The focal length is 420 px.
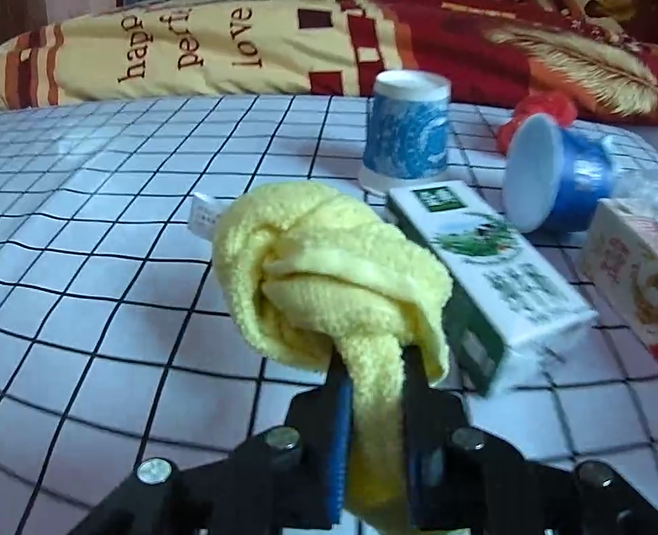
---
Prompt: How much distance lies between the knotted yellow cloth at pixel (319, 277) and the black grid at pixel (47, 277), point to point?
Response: Approx. 21.9 centimeters.

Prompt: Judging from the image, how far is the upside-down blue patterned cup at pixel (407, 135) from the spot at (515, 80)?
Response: Approx. 31.8 centimeters.

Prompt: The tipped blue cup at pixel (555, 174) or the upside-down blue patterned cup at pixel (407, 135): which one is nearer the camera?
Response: The tipped blue cup.

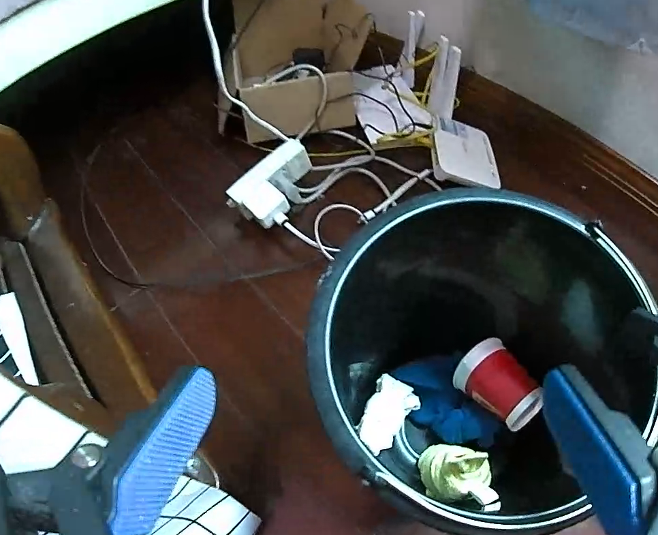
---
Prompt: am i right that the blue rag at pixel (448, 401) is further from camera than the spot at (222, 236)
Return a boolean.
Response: False

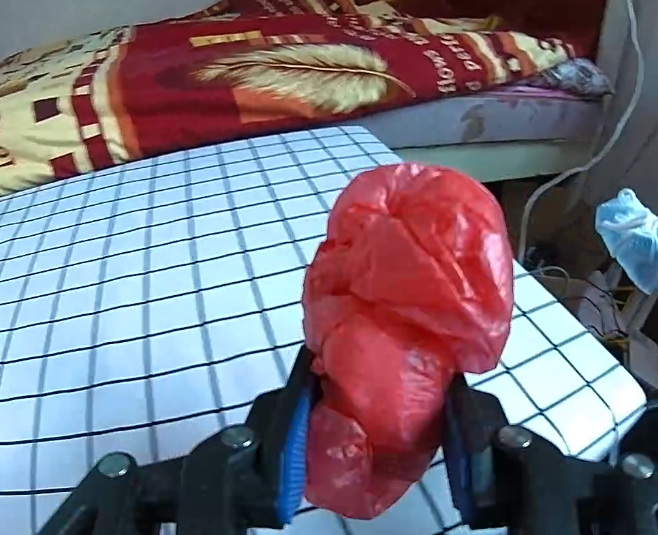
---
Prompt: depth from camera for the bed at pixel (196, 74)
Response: Approx. 56.3 centimeters.

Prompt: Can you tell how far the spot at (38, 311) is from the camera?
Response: Approx. 30.1 centimeters.

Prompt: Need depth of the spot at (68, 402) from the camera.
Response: Approx. 23.5 centimeters.

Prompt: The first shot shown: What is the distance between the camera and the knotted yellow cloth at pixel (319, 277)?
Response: Approx. 10.5 centimeters.

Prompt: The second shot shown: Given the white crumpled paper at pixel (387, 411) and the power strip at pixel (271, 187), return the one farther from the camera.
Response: The power strip.

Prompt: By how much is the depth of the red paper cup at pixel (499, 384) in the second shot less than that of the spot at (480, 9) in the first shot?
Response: 36.5 centimeters.

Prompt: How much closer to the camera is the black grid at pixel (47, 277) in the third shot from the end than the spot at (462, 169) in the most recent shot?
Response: 57.9 centimeters.

